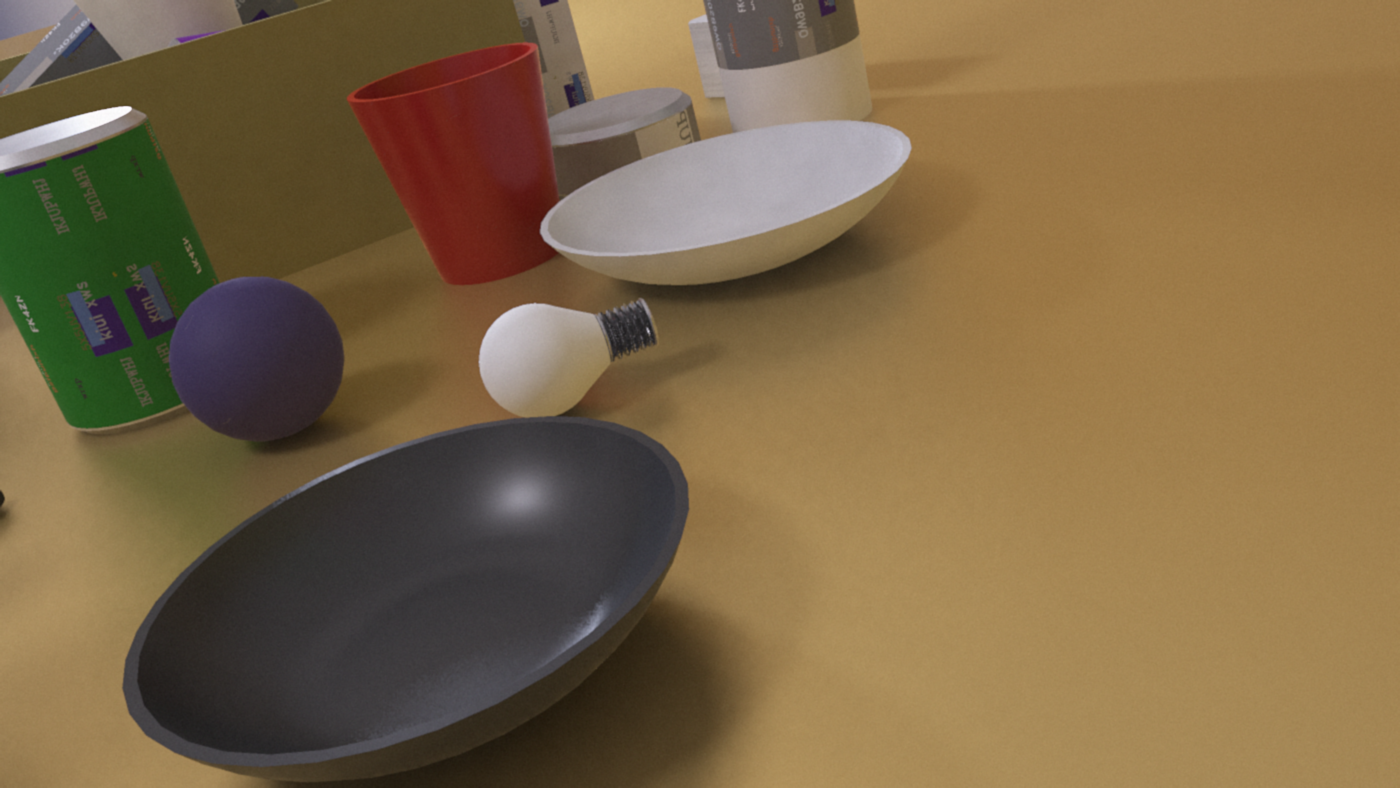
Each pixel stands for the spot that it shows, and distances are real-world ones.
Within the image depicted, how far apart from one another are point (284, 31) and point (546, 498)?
1.237 ft

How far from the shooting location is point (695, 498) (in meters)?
0.32

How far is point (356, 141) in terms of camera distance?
2.013 ft

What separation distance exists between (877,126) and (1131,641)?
0.31 m

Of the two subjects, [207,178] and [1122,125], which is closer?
[1122,125]

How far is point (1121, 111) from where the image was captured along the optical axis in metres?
0.53

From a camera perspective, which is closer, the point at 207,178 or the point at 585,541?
the point at 585,541

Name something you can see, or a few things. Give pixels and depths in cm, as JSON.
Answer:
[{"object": "ball", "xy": [256, 358], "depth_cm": 38.7}, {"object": "bowl", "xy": [728, 202], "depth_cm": 52.7}]

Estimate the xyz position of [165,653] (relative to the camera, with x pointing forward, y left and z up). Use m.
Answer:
(0.263, 0.117, -0.057)

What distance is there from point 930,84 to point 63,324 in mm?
444

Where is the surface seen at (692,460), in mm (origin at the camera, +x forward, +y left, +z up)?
(336, 2, -19)

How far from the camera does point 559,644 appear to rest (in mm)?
266

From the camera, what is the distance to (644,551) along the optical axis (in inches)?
10.74

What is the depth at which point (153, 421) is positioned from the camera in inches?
18.16

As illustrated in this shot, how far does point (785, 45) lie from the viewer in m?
0.59

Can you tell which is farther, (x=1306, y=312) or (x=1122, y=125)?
(x=1122, y=125)

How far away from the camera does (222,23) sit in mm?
722

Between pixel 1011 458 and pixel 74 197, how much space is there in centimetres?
33.6
